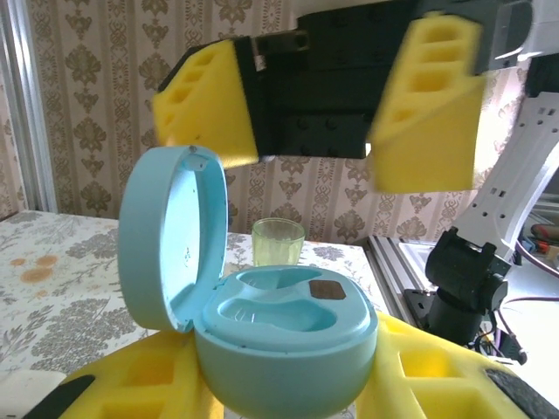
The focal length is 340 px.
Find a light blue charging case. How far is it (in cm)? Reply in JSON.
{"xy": [286, 333], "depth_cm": 6.0}
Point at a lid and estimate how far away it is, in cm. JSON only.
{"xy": [187, 252], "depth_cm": 8.9}
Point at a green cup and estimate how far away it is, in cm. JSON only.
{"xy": [268, 252], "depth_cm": 51.4}
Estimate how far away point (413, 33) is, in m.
0.107
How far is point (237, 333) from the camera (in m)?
0.061
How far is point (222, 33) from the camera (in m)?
0.624
